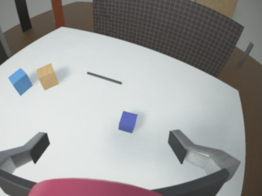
**The block at column 127, row 122 is how far from the camera? I need it in mm.**
roughly 192 millimetres

**Point column 101, row 11 is how far from the camera? I need it in mm.**
roughly 581 millimetres

**The cube at column 20, row 81 is how far from the camera? I need it in mm.**
roughly 198 millimetres

**Point column 131, row 53 is how far from the camera? I need it in mm.**
roughly 352 millimetres

**Point column 74, row 176 is how far from the camera? I need it in mm.**
roughly 149 millimetres

**Point column 98, row 97 is how far from the camera? I need it in mm.**
roughly 242 millimetres

